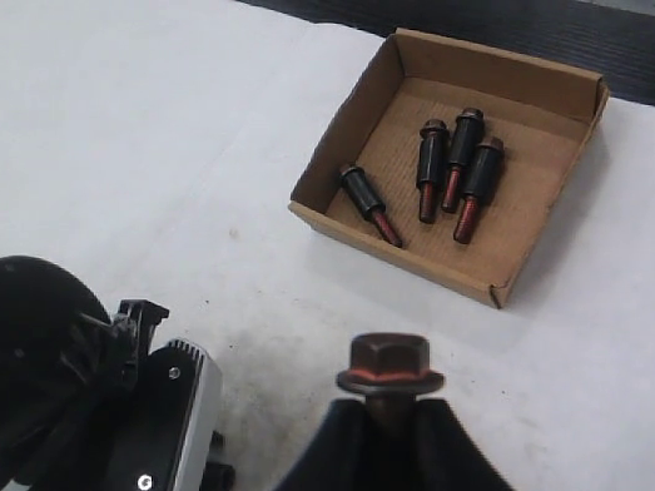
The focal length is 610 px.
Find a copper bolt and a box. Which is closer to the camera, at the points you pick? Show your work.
Copper bolt: pixel (390, 371), depth ≈ 10.9 cm
Box: pixel (396, 259), depth ≈ 38.7 cm
Depths: 10.9 < 38.7
Answer: copper bolt
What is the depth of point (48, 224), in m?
0.52
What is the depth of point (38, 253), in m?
0.51
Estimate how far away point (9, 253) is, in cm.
51.7
